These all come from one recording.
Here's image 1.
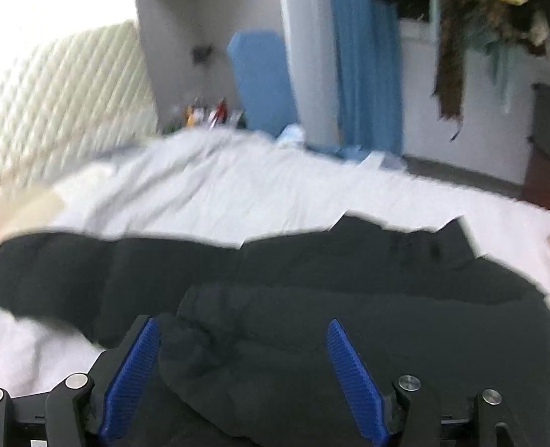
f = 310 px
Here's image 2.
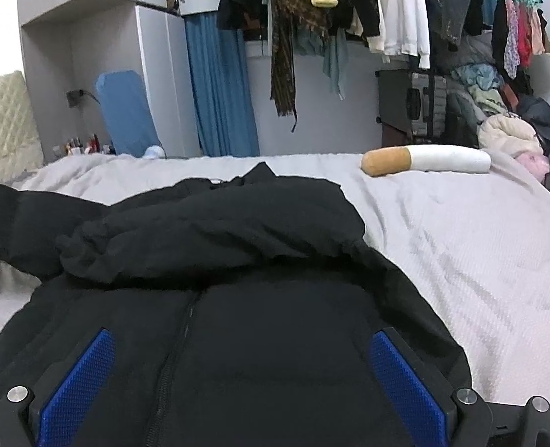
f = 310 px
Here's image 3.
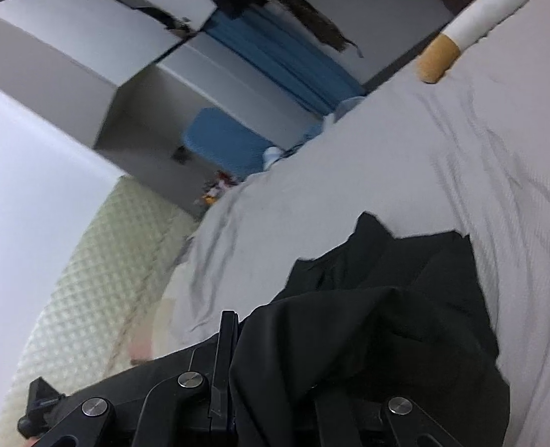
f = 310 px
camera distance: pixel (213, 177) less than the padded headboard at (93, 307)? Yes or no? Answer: no
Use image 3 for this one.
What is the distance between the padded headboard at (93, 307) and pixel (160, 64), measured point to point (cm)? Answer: around 127.9 centimeters
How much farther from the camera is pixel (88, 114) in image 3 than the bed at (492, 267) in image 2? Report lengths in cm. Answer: 84.1 centimeters
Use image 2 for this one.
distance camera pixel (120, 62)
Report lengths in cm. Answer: around 127.7 centimeters
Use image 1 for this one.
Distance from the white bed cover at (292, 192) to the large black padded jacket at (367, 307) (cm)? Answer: around 41.9 centimeters
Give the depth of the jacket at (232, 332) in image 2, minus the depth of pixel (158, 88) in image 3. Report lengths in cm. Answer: -120.6 centimeters
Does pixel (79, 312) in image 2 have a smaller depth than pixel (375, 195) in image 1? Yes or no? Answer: yes
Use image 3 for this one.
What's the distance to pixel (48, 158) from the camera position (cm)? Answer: around 133.5 centimeters
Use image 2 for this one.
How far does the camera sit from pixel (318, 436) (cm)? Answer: around 19.8 centimeters
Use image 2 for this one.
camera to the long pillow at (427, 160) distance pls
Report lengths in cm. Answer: around 77.3 centimeters
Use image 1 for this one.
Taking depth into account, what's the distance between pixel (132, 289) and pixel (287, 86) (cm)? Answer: around 105.4 centimeters
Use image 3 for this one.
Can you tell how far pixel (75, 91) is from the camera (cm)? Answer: around 115.3 centimeters
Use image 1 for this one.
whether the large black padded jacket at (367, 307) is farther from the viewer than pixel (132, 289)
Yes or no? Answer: no
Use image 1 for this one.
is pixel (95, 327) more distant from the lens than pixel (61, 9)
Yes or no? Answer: no
